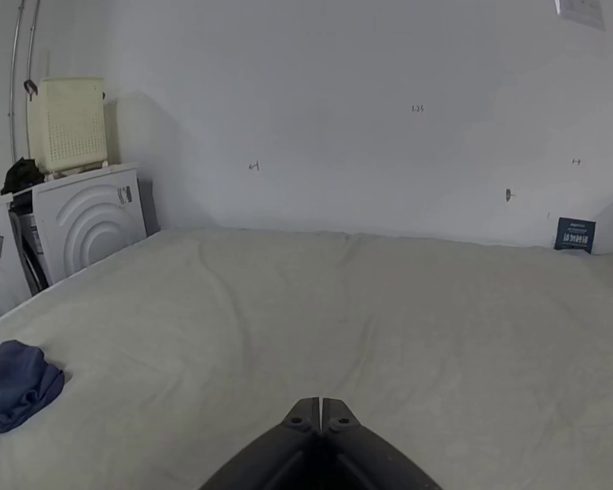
**What's the distance to point column 393, row 258 from the camera position (meters)? Round it.**
0.81

**Of point column 393, row 383 and point column 564, row 115, which sits deeper in the scene?**
point column 564, row 115

**depth check: point column 440, row 315 vs point column 239, row 214, which is farther**
point column 239, row 214

**Compute the depth difference, point column 172, row 222 minus point column 159, row 387. [meters] Round it.**
1.08

